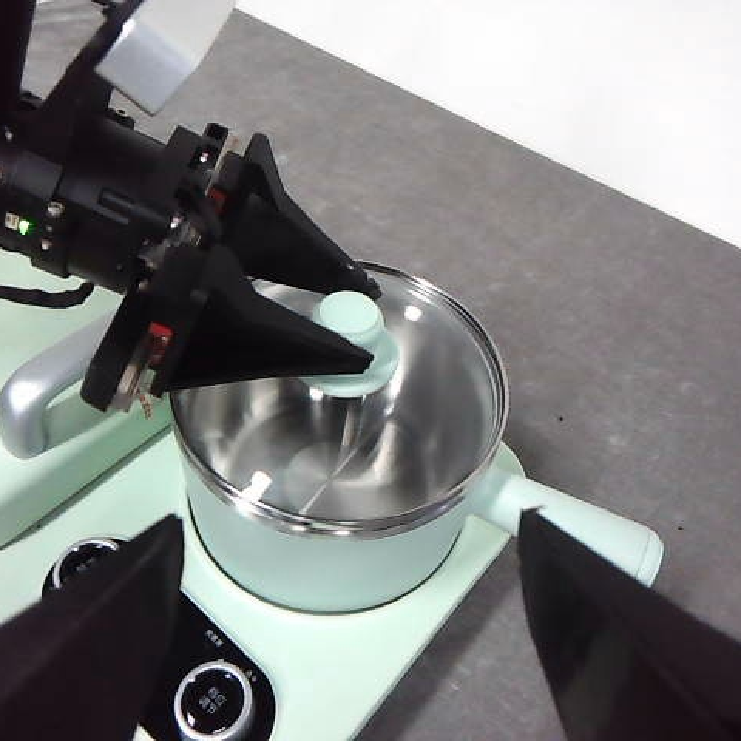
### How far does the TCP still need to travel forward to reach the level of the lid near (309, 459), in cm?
21.2

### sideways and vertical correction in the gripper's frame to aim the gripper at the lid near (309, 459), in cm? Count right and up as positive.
(-2.2, -10.1)

